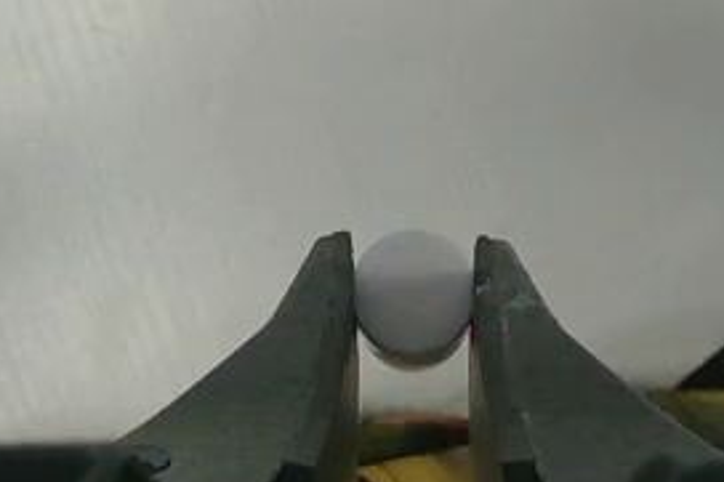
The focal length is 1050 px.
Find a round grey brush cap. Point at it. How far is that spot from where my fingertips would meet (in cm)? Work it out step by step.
Where the fingertips would meet: pixel (418, 262), depth ≈ 14.9 cm
Round grey brush cap: pixel (411, 272), depth ≈ 13.2 cm
Forward = object depth - fingertip depth = 13.2 - 14.9 = -1.7 cm
Right of the fingertips ≈ -0.1 cm
Down from the fingertips ≈ -0.1 cm
Distance = √(forward² + right² + down²) = √((-1.7)² + (-0.1)² + (-0.1)²) = 1.7 cm
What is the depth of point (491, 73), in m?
0.348
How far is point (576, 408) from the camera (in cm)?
8.8
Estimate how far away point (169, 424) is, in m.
0.084
